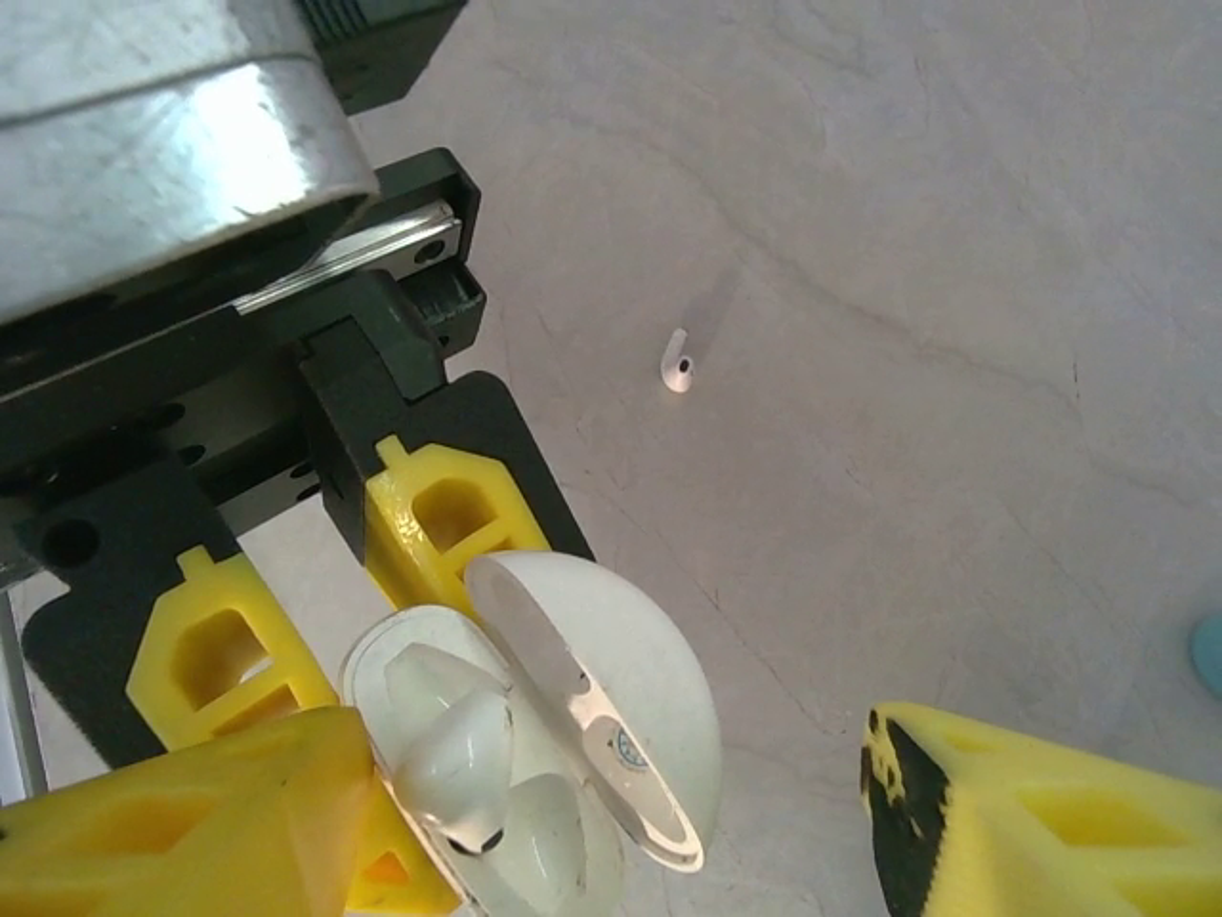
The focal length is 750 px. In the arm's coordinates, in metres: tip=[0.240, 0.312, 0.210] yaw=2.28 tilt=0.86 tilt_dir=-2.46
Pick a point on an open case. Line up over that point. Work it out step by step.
Open case: pixel (611, 650)
Going straight down, the gripper lands at: (614, 744)
Error right in the picture ~ 0.000 m
Error up in the picture ~ 0.011 m
Picture right, in the arm's axes = (cos(yaw), sin(yaw)) = (cos(2.28), sin(2.28)) = (-0.651, 0.759)
Picture up, in the arm's axes = (-sin(yaw), cos(yaw)) = (-0.759, -0.651)
Move = error right * picture right + error up * picture up = 0.000 * (-0.651, 0.759) + 0.011 * (-0.759, -0.651) = (-0.008, -0.007) m
Target = tip + move = (0.240, 0.312) + (-0.008, -0.007) = (0.232, 0.305) m
Length of the move = sqrt((-0.008)**2 + (-0.007)**2) = 0.011 m
Lined up before the move (within 0.02 m)? 0.011 < 0.02, so yes
